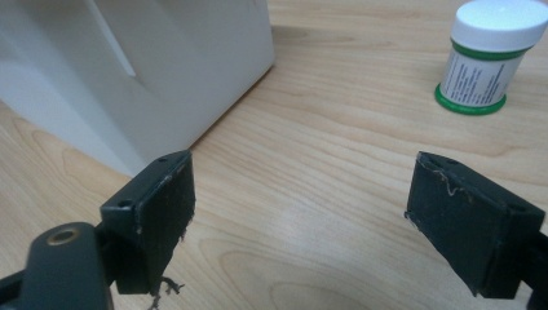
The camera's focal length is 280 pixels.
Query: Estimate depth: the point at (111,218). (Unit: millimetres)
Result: About 62 millimetres
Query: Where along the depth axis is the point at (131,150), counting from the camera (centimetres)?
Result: About 15.7 centimetres
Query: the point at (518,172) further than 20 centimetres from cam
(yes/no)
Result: No
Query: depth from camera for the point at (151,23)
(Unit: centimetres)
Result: About 13.9 centimetres
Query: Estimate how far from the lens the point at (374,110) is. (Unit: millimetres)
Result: About 190 millimetres
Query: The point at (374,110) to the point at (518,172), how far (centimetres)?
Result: About 8.4 centimetres
